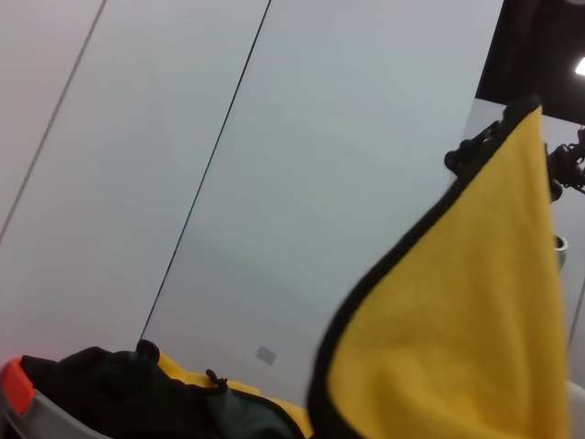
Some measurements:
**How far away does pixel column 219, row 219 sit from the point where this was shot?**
The distance from the camera to pixel column 219, row 219 is 90 cm.

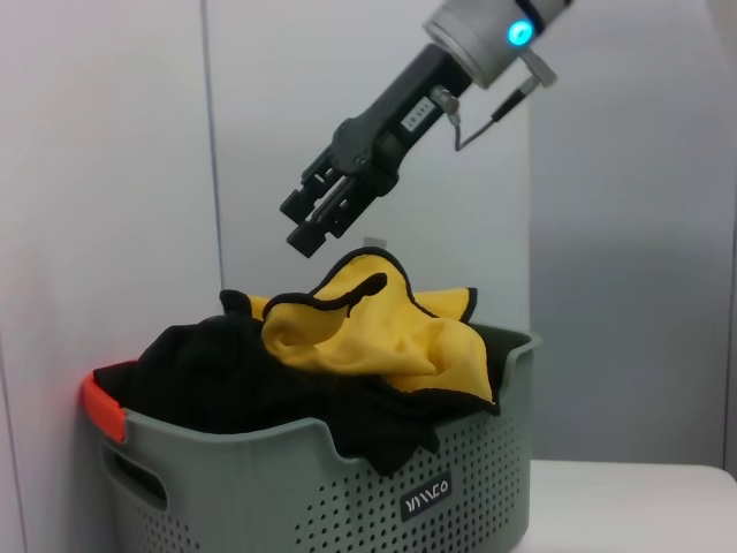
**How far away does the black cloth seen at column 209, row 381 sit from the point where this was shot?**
The distance from the camera to the black cloth seen at column 209, row 381 is 53 cm.

